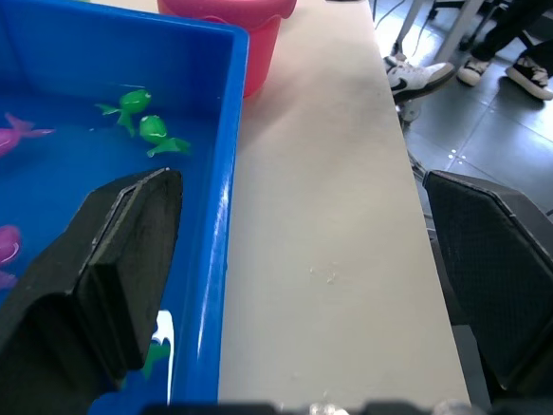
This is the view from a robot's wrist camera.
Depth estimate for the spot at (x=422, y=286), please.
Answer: About 251mm
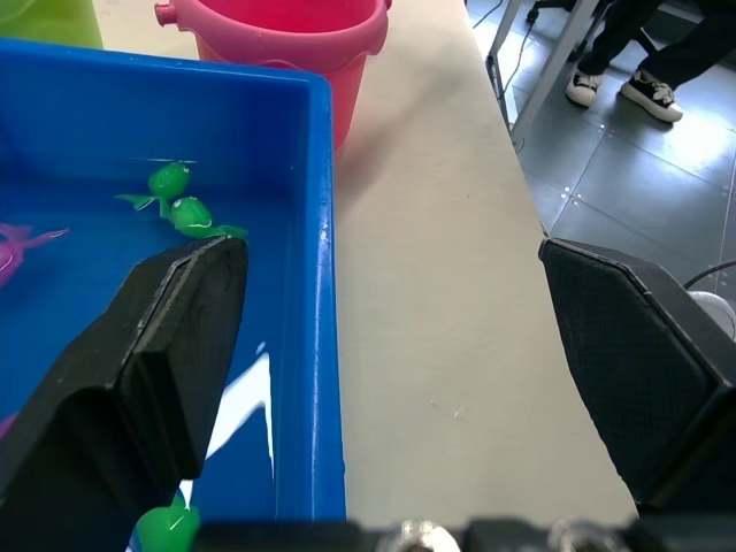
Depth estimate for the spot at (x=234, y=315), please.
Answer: About 94mm
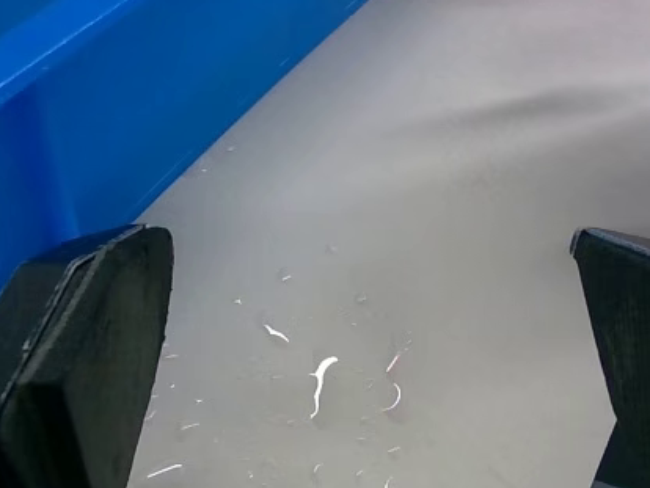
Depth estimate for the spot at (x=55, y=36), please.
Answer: About 119mm
